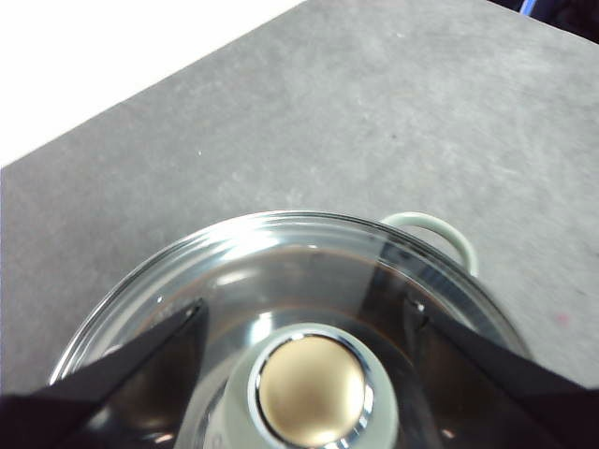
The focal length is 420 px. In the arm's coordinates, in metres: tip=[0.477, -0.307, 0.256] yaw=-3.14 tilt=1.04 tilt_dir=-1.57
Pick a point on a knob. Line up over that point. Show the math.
Knob: at (311, 387)
Spot straight below the gripper: (306, 358)
Gap right in the picture ≈ 0.002 m
Gap up in the picture ≈ -0.011 m
Picture right, in the arm's axes = (cos(yaw), sin(yaw)) = (cos(-3.14), sin(-3.14)) = (-1.000, -0.002)
Picture up, in the arm's axes = (-sin(yaw), cos(yaw)) = (0.002, -1.000)
Move = gap right × picture right + gap up × picture up = 0.002 × (-1.000, -0.002) + (-0.011) × (0.002, -1.000) = (-0.002, 0.011) m
Target = tip + move = (0.477, -0.307) + (-0.002, 0.011) = (0.475, -0.296) m
Distance to move = √((-0.002)² + 0.011²) = 0.011 m
Lined up before the move (within 0.02 m)? 0.011 < 0.02, so yes
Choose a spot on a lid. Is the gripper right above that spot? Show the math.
Lid: at (280, 271)
Spot straight below the gripper: (306, 358)
Gap right in the picture ≈ -0.017 m
Gap up in the picture ≈ 0.082 m
Picture right, in the arm's axes = (cos(yaw), sin(yaw)) = (cos(-3.14), sin(-3.14)) = (-1.000, -0.002)
Picture up, in the arm's axes = (-sin(yaw), cos(yaw)) = (0.002, -1.000)
Move = gap right × picture right + gap up × picture up = -0.017 × (-1.000, -0.002) + 0.082 × (0.002, -1.000) = (0.017, -0.082) m
Target = tip + move = (0.477, -0.307) + (0.017, -0.082) = (0.494, -0.389) m
Distance to move = √(0.017² + (-0.082)²) = 0.084 m
Lined up (within 0.02 m)? 0.084 ≥ 0.02, so no
